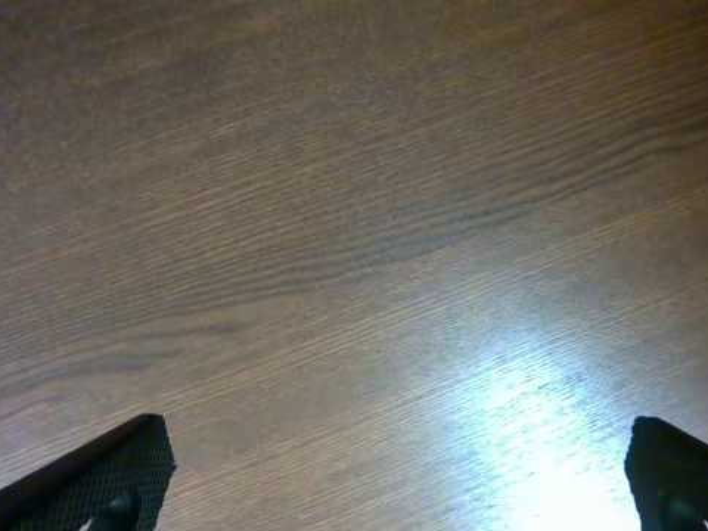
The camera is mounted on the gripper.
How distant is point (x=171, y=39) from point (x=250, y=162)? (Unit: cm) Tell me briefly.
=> Going straight from point (x=250, y=162) to point (x=171, y=39) covers 6.6 centimetres.
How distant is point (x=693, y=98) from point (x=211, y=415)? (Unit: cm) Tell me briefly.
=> Going straight from point (x=211, y=415) to point (x=693, y=98) covers 31.9 centimetres.
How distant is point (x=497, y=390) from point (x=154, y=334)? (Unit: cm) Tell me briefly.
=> Going straight from point (x=154, y=334) to point (x=497, y=390) covers 19.0 centimetres.
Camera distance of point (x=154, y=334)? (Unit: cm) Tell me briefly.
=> Along the camera's viewing axis, point (x=154, y=334) is 25.4 centimetres out.
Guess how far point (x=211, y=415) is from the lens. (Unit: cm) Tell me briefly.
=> Point (x=211, y=415) appears at a camera distance of 26.3 centimetres.
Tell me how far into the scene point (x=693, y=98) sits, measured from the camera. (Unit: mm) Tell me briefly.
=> Point (x=693, y=98) is at a depth of 252 millimetres.
